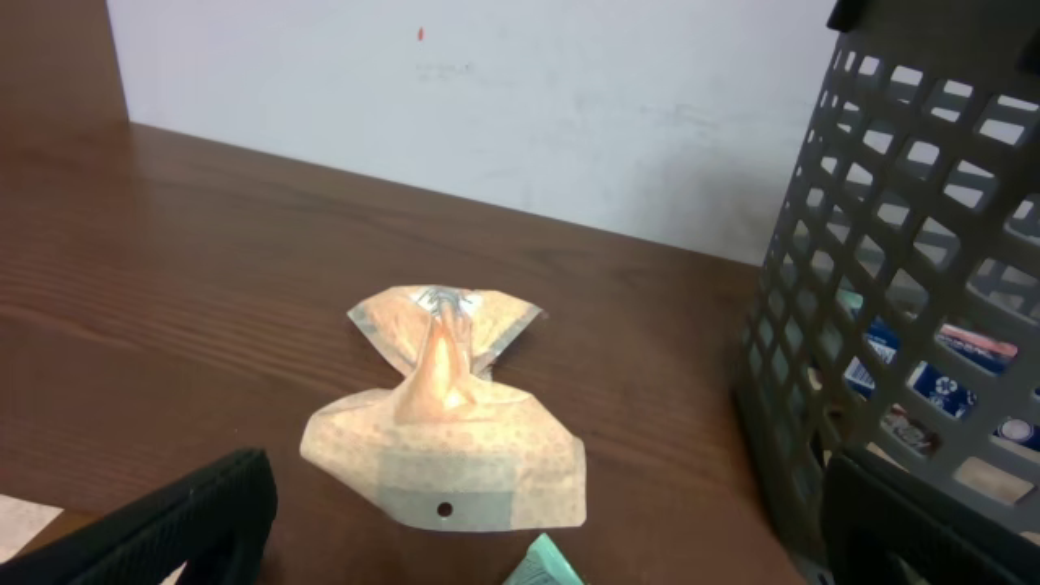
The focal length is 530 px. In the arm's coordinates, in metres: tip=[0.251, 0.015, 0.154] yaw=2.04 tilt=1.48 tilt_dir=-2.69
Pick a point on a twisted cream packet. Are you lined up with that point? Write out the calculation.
Twisted cream packet: pixel (446, 446)
Spot straight below the gripper: below the picture
Error right in the picture: about -0.014 m
Error up in the picture: about 0.118 m
Picture right, in the arm's axes = (cos(yaw), sin(yaw)) = (cos(2.04), sin(2.04)) = (-0.452, 0.892)
Picture up, in the arm's axes = (-sin(yaw), cos(yaw)) = (-0.892, -0.452)
Move = error right * picture right + error up * picture up = -0.014 * (-0.452, 0.892) + 0.118 * (-0.892, -0.452) = (-0.099, -0.066) m
New position = tip + move = (0.251, 0.015) + (-0.099, -0.066) = (0.152, -0.051) m
Length of the move = sqrt((-0.099)^2 + (-0.066)^2) = 0.119 m
Lined up (within 0.02 m)? 0.119 >= 0.02, so no
